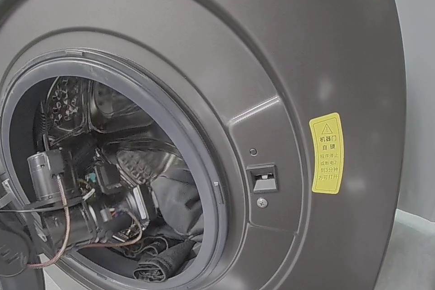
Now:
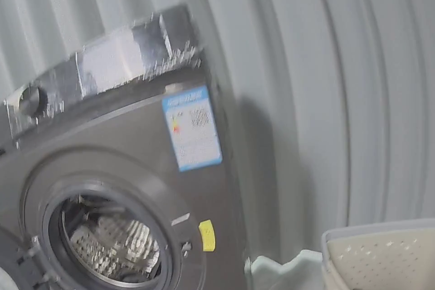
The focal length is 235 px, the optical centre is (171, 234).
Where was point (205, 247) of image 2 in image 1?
[319, 183]
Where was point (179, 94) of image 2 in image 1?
out of view
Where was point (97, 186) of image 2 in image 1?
[60, 58]
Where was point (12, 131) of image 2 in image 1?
out of view
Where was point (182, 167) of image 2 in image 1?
out of view
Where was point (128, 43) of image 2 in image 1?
out of view
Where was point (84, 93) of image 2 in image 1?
out of view
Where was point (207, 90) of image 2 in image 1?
out of view
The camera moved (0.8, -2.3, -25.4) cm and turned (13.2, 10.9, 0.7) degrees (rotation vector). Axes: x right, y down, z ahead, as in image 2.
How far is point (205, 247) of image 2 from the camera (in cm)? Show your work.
In image 1: (319, 183)
Lens distortion: too large to triangulate
Depth ≈ 42.4 cm
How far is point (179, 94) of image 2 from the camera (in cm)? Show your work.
In image 1: out of view, so can't triangulate
Depth ≈ 30.9 cm
